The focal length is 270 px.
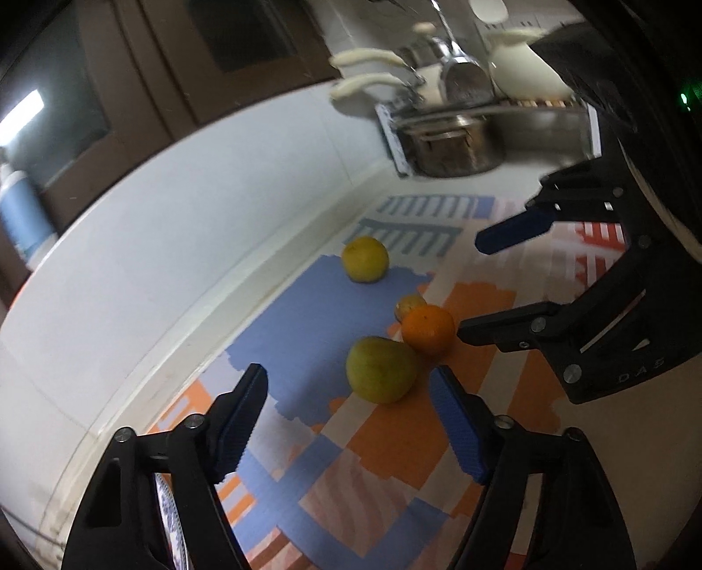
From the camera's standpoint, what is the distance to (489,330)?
0.111m

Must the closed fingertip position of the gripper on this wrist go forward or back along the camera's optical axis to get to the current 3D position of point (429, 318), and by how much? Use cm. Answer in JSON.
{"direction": "forward", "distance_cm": 5.3}

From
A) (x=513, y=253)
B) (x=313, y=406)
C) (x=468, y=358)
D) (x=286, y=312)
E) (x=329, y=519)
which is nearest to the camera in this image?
(x=329, y=519)

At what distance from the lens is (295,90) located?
1.283ft

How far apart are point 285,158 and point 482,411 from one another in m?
0.393

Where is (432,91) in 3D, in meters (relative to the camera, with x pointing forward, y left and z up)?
(0.348, -0.146, 0.356)

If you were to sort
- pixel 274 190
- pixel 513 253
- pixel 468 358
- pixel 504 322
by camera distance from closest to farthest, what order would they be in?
pixel 504 322 → pixel 468 358 → pixel 513 253 → pixel 274 190

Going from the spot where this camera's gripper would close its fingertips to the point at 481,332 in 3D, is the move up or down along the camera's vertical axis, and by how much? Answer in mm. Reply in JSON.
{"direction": "up", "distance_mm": 18}

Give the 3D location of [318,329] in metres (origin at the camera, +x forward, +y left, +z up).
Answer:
(0.272, 0.030, -0.032)

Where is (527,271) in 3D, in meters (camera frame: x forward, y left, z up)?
(0.215, -0.171, 0.025)

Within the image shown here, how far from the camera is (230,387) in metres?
0.256

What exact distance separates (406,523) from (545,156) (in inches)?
24.70

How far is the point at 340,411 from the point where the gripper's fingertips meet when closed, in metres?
0.081

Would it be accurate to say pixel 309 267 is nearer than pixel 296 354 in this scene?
No

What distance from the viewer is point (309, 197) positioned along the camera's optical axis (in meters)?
0.402

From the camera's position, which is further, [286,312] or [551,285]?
[286,312]

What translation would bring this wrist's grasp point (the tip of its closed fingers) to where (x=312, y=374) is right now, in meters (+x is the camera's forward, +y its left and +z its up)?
(0.100, 0.031, -0.033)

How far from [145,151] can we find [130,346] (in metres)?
0.264

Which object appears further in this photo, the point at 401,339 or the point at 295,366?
the point at 295,366

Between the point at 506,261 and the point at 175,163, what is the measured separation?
387 mm

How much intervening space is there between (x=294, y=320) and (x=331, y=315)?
47mm

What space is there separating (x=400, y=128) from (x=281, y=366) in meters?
0.459

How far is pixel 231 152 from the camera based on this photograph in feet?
0.962

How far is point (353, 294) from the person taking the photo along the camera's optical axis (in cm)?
29.2

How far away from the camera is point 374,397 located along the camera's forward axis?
16.6 centimetres

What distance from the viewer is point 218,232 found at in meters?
0.311

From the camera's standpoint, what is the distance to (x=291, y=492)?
0.152 m
